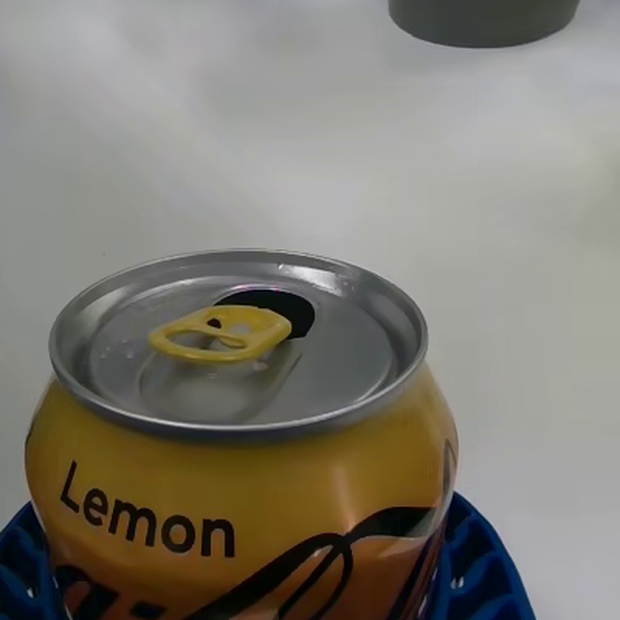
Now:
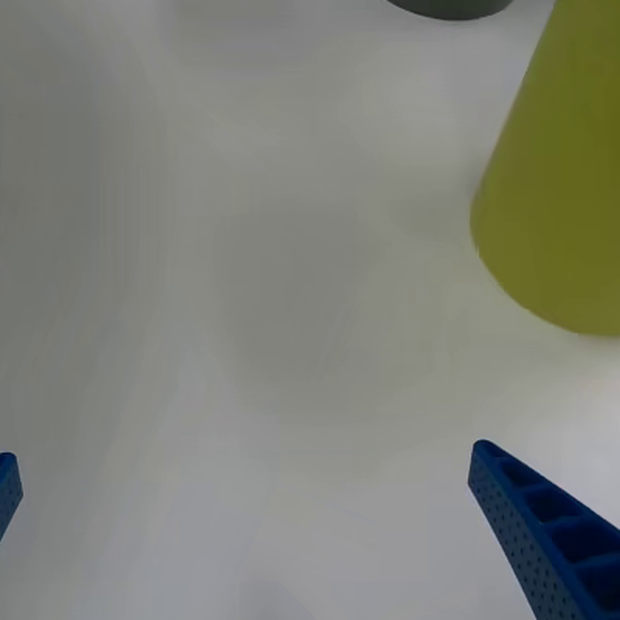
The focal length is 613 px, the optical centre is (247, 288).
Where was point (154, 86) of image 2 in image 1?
[218, 172]
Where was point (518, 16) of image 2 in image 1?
[587, 30]
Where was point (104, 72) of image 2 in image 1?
[158, 171]
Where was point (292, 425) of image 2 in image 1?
[548, 536]
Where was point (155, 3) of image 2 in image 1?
[197, 101]
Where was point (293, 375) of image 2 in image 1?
[518, 463]
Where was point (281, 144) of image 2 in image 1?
[384, 198]
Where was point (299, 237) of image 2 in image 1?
[450, 290]
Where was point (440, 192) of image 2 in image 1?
[598, 205]
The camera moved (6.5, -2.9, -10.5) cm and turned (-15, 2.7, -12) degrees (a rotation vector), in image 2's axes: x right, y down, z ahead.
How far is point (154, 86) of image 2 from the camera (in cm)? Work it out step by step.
Match in image 1: (218, 172)
Lens distortion: small
Without the rotation = (218, 172) rotated by (15, -2.7, 12) degrees = (230, -14)
Shift in y = -14 − 86 = -100 px
Pixels from centre = -14 − 288 = -302 px
Depth = (focal length × move down − pixels from centre × move ahead) / shift = (613 × (-2.9) − (-302) × (-10.5)) / (-100) = (-1777.7 − 3171) / (-100) = -4948.7 / (-100) = 49.5 cm
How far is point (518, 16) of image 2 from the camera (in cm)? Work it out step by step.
Match in image 1: (587, 30)
Lens distortion: small
Without the rotation = (587, 30) rotated by (15, -2.7, 12) degrees = (664, -86)
Shift in x = 664 − 518 = 146 px
Pixels from centre = 664 − 247 = 417 px
Depth = (focal length × move right − pixels from centre × move ahead) / shift = (613 × 6.5 − 417 × (-10.5)) / 146 = (3984.5 − (-4378.5)) / 146 = 8363 / 146 = 57.3 cm
